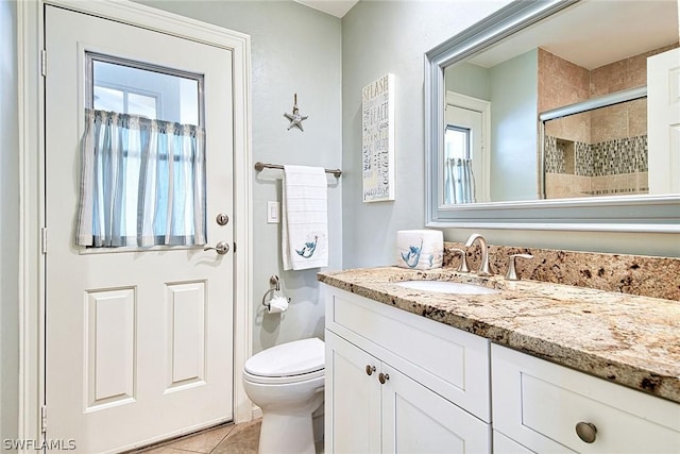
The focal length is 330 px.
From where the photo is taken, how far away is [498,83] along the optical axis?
125 centimetres

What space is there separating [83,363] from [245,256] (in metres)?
0.83

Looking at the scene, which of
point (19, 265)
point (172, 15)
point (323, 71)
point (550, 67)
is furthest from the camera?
point (323, 71)

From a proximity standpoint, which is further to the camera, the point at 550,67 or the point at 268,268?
the point at 268,268

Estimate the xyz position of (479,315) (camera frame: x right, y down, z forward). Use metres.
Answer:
(0.29, 0.18, 0.69)

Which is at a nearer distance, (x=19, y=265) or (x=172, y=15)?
(x=19, y=265)

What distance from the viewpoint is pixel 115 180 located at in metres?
1.50

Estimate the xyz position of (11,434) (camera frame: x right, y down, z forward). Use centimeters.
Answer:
(-121, 76, 122)

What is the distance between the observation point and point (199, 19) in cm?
170

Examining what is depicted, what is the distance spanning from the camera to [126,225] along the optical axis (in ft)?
5.01

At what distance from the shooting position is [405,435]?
34.1 inches

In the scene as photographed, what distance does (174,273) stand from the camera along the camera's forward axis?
1.64 metres

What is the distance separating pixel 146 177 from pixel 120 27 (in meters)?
0.70

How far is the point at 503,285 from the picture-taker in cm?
103

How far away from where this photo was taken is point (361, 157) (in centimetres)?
194

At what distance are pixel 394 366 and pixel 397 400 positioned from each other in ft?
0.29

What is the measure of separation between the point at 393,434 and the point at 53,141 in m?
1.72

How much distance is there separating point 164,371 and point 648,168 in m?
2.03

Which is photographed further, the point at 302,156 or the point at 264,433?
the point at 302,156

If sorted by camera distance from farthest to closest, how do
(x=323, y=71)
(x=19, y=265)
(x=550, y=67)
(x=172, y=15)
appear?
(x=323, y=71) > (x=172, y=15) > (x=19, y=265) > (x=550, y=67)

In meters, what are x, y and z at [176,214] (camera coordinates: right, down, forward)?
(-0.80, -0.06, 1.62)

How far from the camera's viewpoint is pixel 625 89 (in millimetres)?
912

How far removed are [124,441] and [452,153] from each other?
6.51 ft
